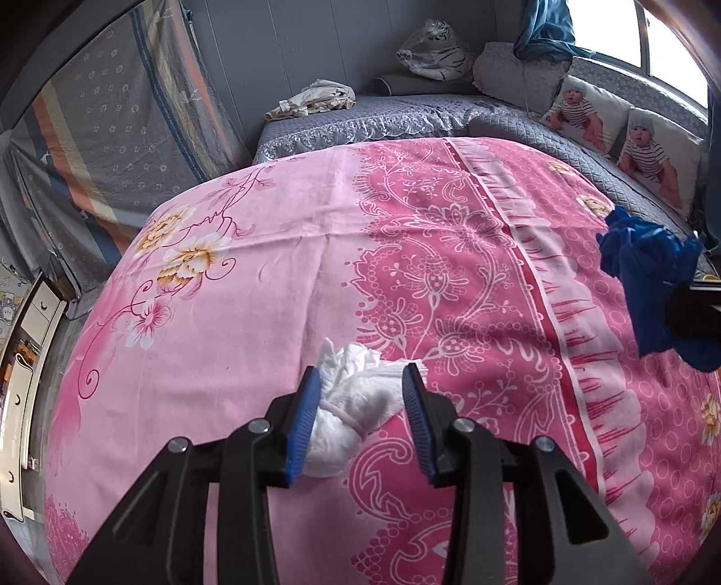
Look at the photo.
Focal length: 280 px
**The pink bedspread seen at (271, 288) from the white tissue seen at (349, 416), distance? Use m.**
approx. 0.121 meters

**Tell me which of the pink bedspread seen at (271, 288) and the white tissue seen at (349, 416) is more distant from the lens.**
the pink bedspread

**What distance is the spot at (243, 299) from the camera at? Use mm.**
approx. 197 millimeters

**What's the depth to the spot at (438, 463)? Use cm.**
approx. 6.6 centimeters

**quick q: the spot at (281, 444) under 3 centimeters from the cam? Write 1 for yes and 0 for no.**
0

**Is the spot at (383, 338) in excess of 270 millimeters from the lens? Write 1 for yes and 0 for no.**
0

